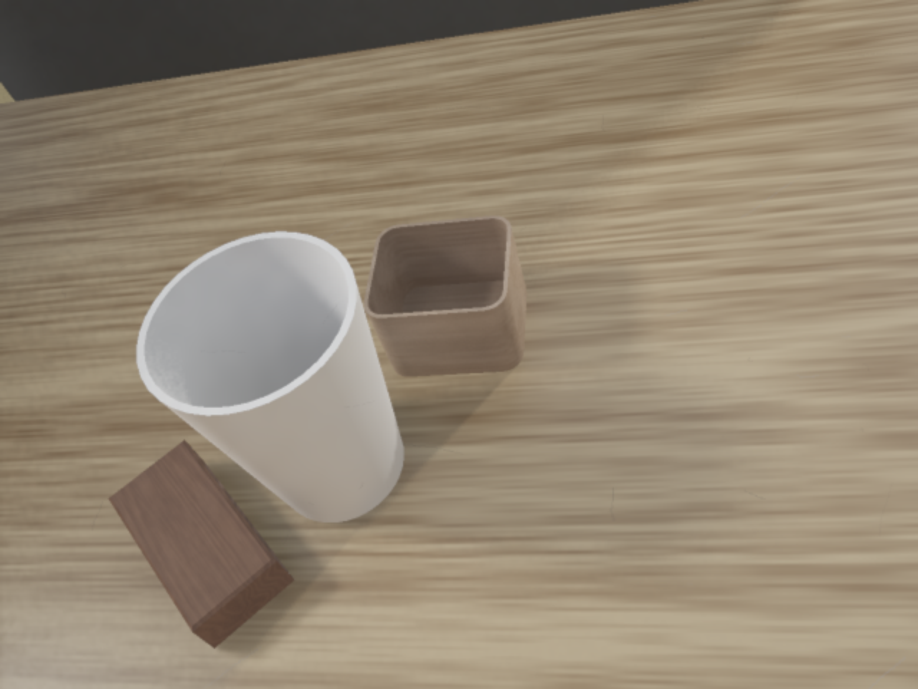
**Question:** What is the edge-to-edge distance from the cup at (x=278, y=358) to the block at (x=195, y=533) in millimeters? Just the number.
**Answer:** 16

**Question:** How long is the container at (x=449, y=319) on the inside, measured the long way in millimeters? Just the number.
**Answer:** 64

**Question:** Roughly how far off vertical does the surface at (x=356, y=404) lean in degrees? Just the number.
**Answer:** 6

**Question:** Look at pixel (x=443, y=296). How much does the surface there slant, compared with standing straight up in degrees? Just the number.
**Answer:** 90

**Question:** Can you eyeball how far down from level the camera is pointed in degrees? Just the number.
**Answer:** 51

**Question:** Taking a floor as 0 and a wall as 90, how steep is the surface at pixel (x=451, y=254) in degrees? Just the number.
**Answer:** 90

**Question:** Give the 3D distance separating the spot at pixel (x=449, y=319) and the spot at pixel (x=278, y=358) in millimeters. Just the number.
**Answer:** 79

